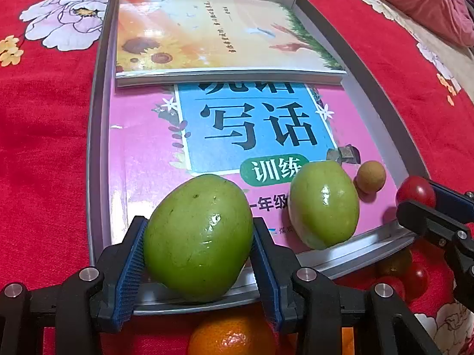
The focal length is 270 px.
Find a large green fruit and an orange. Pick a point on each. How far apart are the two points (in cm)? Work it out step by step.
Large green fruit: pixel (198, 239), depth ≈ 9.0 cm
Orange: pixel (232, 351), depth ≈ 9.1 cm
Offset in the image plane ≈ 5.7 cm
Depth offset = 9.1 − 9.0 = 0.1 cm
Straight-line distance = √(offset in the image plane² + depth offset²) = √(5.7² + 0.1²) = 5.7 cm
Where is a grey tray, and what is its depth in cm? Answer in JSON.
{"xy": [97, 136], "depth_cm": 13.6}
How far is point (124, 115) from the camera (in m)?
0.170
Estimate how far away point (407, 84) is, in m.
0.250
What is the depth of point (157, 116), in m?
0.173
